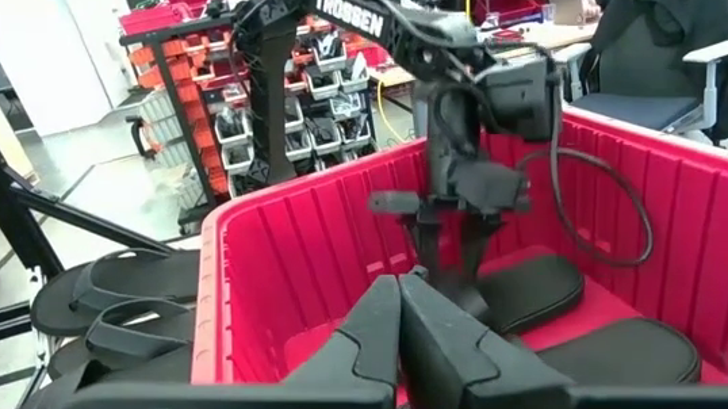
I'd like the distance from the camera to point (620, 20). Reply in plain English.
Looks like 2.22 meters.
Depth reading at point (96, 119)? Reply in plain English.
I'd estimate 5.58 meters.
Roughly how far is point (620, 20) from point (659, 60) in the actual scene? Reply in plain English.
It's about 0.29 meters.
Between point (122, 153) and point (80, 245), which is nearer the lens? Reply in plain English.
Looks like point (80, 245).
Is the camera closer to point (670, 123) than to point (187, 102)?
yes
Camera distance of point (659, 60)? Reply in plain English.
About 2.09 meters.
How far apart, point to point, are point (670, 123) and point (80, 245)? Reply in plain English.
Best guess: 3.41 meters.
